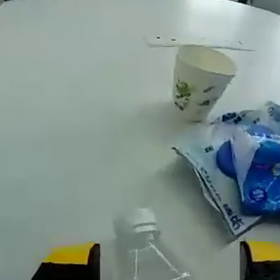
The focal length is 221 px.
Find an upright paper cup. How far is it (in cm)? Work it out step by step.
Position in the image: (201, 82)
Edges: (173, 70), (221, 94)
Span in pixels = √((221 − 173)² + (94 − 70)²) = 54 px
True span ≈ 6.1 cm
Distance from the camera = focal length × true span / span in pixels = 221 × 6.1 / 54 = 25.0 cm
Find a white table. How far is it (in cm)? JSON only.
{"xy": [48, 108], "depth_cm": 25.1}
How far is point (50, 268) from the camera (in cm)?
7.6
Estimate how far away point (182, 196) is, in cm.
21.2
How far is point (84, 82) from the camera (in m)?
0.294
